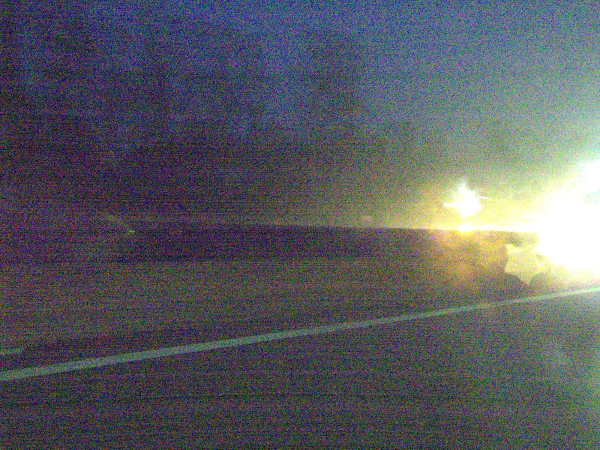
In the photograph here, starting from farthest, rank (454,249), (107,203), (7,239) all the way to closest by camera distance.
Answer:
1. (107,203)
2. (454,249)
3. (7,239)

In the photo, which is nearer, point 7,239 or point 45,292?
point 45,292

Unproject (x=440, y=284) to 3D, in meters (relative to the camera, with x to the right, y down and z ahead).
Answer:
(3.29, 1.33, 8.55)

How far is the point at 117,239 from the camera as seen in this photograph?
662cm

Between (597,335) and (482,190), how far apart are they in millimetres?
33190

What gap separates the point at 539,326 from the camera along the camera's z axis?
18.8 ft

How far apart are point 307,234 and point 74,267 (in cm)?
485

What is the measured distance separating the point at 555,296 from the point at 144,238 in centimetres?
903

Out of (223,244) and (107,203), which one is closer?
(223,244)

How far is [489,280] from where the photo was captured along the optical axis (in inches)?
377

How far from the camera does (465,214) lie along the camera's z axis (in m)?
33.9

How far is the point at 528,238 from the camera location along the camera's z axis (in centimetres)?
1308

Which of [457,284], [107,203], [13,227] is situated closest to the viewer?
[13,227]

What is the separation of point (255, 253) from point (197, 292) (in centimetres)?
127

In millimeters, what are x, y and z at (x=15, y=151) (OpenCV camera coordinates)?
(-28795, -7173, 38220)

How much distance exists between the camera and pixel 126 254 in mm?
5966

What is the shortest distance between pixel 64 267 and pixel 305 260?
376 cm

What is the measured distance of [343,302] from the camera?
7079mm

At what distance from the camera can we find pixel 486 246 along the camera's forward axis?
34.3 feet

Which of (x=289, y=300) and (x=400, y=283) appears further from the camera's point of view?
(x=400, y=283)

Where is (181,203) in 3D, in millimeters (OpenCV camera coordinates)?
(-13798, -2479, 43546)

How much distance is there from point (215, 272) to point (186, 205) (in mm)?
39181

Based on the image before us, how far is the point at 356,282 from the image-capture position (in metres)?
7.46
